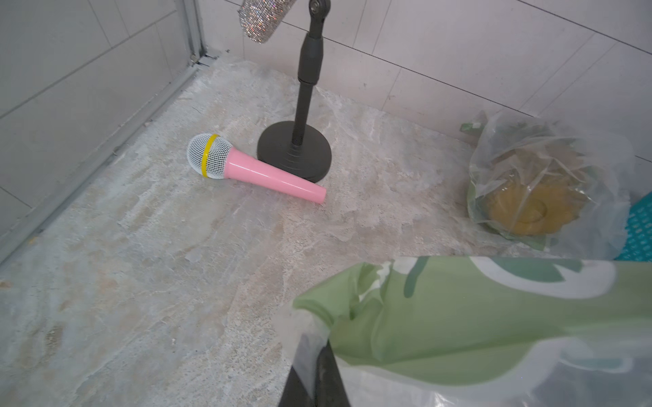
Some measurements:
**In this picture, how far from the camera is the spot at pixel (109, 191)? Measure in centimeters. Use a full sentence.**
The spot at pixel (109, 191) sits 26.0 cm from the camera.

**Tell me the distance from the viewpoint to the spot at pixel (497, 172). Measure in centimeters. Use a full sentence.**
The spot at pixel (497, 172) appears at a camera distance of 31.4 cm.

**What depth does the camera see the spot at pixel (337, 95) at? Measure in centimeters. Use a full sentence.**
Along the camera's viewing axis, the spot at pixel (337, 95) is 43.7 cm out.

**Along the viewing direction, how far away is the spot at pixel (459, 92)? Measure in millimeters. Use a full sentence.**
In this image, the depth of the spot at pixel (459, 92) is roughly 428 mm.

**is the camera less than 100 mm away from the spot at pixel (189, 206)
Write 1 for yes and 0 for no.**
0

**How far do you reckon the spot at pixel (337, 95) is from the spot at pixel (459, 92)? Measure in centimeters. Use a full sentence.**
Measured point to point, the spot at pixel (337, 95) and the spot at pixel (459, 92) are 22.9 cm apart.

